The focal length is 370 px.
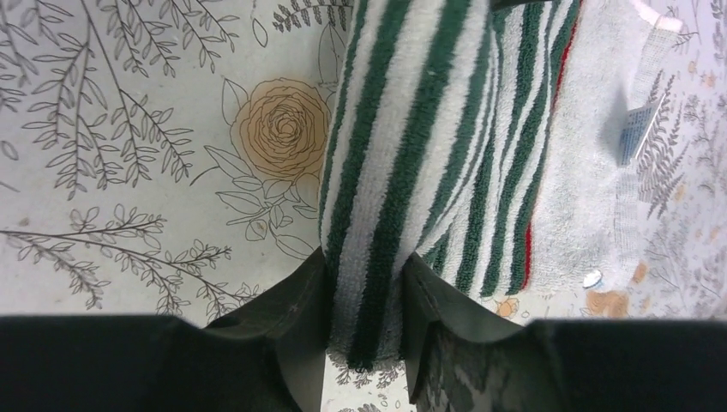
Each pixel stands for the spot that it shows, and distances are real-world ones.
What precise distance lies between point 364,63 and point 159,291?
0.358 feet

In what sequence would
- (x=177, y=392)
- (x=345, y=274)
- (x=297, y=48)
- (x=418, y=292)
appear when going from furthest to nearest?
(x=297, y=48) > (x=345, y=274) > (x=418, y=292) > (x=177, y=392)

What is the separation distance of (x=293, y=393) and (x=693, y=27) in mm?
378

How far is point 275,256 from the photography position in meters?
0.156

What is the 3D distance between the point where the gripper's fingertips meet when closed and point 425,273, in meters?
0.043

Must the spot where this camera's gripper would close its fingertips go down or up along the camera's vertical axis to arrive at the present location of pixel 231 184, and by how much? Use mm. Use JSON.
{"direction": "up", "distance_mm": 27}

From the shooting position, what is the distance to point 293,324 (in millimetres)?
74

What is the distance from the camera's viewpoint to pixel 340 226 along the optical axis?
0.116 m

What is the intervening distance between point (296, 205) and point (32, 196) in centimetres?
8.5

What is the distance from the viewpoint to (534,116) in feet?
0.589

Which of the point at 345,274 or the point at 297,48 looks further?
the point at 297,48

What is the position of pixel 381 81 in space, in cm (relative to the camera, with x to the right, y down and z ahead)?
(0.4, -3.8, 10.9)

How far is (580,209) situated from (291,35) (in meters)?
0.182

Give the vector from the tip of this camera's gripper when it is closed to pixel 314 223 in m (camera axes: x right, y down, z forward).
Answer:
(-0.022, -0.012, 0.011)

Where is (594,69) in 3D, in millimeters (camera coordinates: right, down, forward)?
(122, -76, 198)

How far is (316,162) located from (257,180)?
0.084 feet

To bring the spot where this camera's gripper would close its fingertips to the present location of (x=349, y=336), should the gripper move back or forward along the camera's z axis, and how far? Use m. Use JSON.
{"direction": "back", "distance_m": 0.027}

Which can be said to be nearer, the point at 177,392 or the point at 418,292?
the point at 177,392

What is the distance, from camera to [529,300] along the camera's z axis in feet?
0.836

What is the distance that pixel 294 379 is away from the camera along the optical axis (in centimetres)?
6.6

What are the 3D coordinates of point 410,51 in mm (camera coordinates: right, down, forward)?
(13, -47, 109)

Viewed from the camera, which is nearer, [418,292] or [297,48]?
[418,292]

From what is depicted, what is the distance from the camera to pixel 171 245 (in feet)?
0.442

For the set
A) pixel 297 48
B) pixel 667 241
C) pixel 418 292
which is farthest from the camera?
pixel 667 241

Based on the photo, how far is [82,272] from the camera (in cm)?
12.3

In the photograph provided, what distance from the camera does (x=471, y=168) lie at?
4.91 inches

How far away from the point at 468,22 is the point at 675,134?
0.294m
